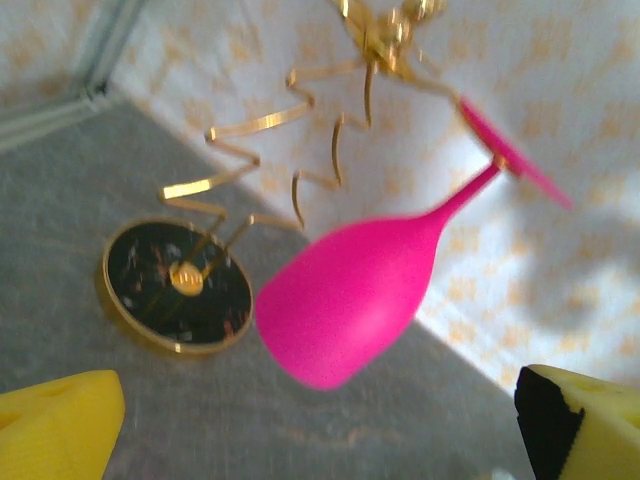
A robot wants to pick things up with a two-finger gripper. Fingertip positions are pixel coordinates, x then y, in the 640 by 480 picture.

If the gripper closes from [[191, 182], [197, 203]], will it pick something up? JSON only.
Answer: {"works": true}

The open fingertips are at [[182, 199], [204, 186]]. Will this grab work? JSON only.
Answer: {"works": false, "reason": "too_narrow"}

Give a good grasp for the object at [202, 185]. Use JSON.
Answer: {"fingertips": [[188, 183], [197, 202]]}

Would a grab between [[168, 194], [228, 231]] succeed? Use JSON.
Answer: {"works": false, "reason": "blocked"}

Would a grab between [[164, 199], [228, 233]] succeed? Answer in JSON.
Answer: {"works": false, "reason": "blocked"}

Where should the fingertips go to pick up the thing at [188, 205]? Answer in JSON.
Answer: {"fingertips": [[197, 221], [230, 224]]}

